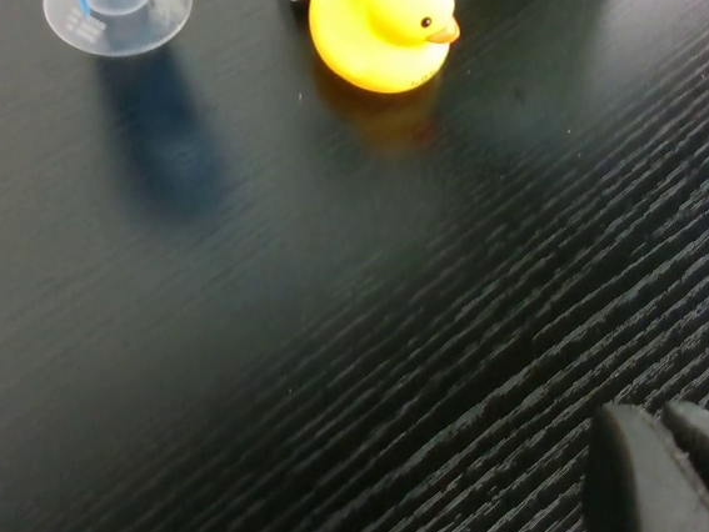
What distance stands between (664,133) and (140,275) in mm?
179

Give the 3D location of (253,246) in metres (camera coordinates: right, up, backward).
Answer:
(-0.030, 0.006, -0.229)

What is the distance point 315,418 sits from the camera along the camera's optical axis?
0.205 meters

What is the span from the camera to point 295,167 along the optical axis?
0.244 metres

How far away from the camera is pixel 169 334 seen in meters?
0.214

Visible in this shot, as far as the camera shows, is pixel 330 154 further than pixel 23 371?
Yes

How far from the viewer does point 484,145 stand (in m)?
0.254

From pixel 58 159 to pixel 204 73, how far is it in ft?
0.185

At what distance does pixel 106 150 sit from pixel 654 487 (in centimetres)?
20.1

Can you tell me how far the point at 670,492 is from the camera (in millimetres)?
87

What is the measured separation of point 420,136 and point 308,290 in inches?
2.70

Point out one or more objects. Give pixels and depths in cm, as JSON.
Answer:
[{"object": "duck", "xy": [384, 24], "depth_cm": 23.6}]

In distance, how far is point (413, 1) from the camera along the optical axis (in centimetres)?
22.9

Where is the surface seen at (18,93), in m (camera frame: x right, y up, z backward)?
(-0.109, 0.056, -0.251)

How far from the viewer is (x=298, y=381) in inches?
8.26

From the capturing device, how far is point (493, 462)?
7.98 inches

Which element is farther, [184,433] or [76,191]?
[76,191]

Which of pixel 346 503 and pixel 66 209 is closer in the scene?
pixel 346 503
